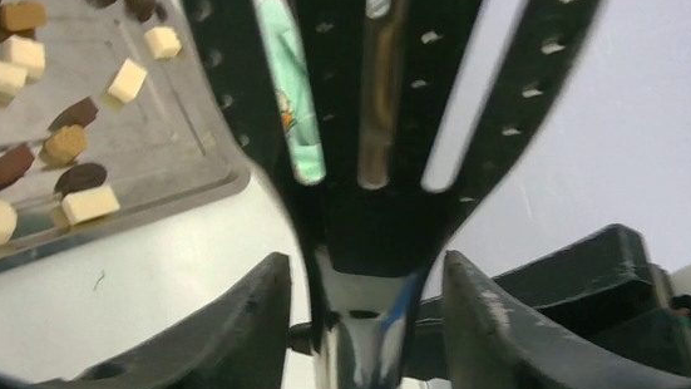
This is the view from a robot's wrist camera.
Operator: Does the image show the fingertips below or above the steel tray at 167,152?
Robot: The fingertips appear below the steel tray at 167,152 in the image.
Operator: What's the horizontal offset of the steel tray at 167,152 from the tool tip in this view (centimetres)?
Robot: Looks like 18.3 centimetres to the left.
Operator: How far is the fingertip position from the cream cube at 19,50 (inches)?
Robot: The fingertips are 15.3 inches from the cream cube at 19,50.
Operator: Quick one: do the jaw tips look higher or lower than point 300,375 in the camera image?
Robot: The jaw tips are higher in the camera image.
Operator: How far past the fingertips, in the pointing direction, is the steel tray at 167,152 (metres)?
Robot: Roughly 0.264 metres.
